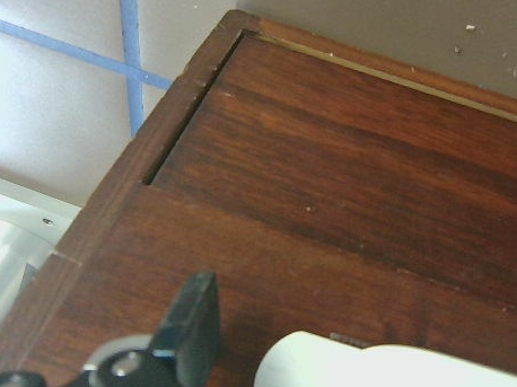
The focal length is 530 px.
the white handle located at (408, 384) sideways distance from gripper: Right by 1 cm
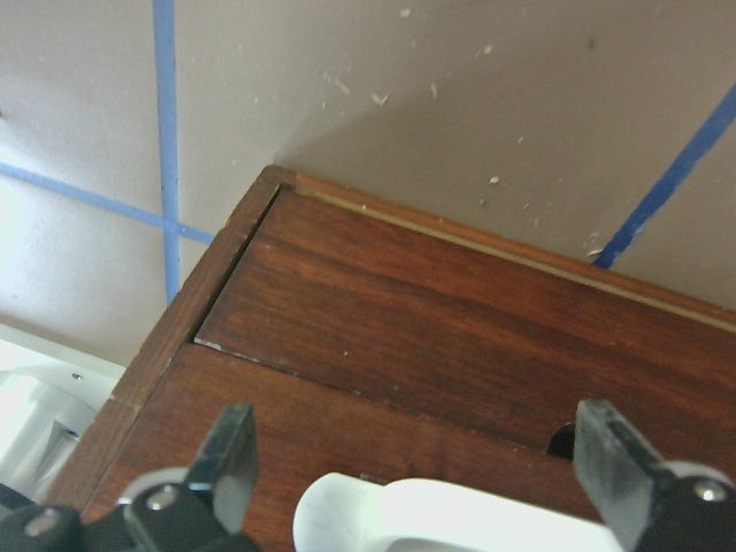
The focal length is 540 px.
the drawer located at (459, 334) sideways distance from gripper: Right by 2 cm
